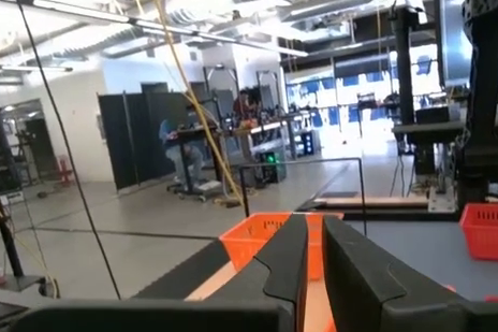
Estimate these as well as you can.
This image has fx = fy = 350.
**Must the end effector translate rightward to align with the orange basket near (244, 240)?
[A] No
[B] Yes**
[A] No

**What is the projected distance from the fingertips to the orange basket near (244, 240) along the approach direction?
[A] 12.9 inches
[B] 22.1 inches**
[A] 12.9 inches

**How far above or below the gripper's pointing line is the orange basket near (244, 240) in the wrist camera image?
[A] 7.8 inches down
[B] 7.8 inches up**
[A] 7.8 inches down

